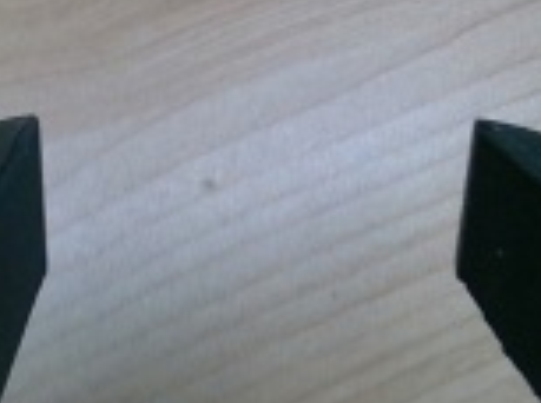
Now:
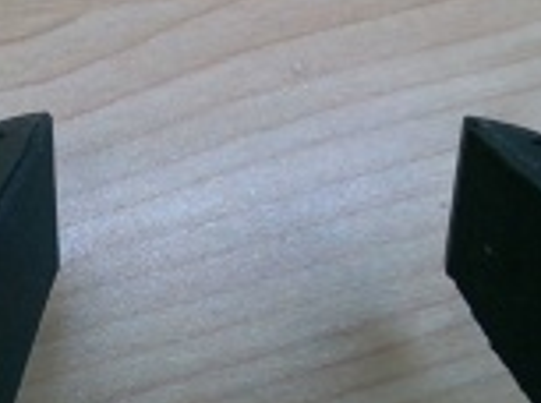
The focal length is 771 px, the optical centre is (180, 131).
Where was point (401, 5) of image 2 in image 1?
[292, 108]
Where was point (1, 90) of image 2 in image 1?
out of view
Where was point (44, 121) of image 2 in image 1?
on the gripper
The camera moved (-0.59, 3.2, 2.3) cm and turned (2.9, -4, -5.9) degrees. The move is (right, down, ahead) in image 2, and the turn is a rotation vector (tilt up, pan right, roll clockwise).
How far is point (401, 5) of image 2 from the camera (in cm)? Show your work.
In image 1: (292, 108)
Lens distortion: small
With the camera's turn undone = (292, 108) rotated by (-2.9, 4, 5.9) degrees = (347, 162)
Shift in y = 162 - 5 = 157 px
Pixels from centre = 162 - 131 = 31 px
Depth = (focal length × move down - pixels from centre × move ahead) / shift = (771 × 3.2 - 31 × 2.3) / 157 = (2467.2 - 71.3) / 157 = 2395.9 / 157 = 15.3 cm
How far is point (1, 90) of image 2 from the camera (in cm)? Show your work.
In image 1: out of view, so can't triangulate
Estimated depth ≈ 13.5 cm
